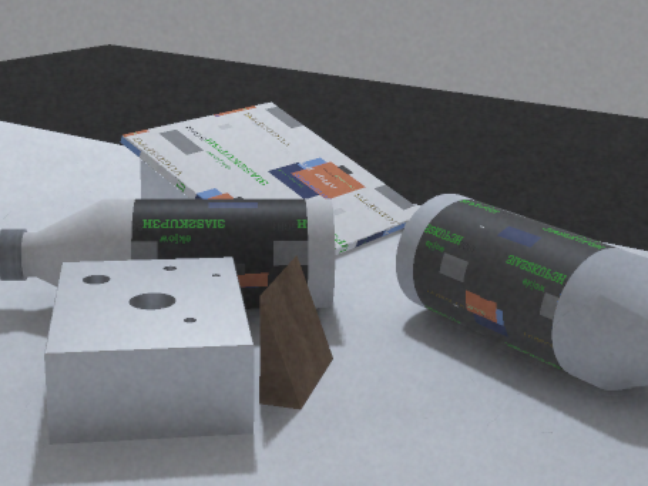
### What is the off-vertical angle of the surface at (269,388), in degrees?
0

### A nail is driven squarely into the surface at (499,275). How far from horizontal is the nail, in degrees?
24

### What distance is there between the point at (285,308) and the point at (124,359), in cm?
9.2

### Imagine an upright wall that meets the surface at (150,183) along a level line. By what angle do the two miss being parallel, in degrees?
0

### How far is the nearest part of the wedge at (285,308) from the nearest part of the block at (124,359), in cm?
0.6

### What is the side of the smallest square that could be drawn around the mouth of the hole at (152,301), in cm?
2.3

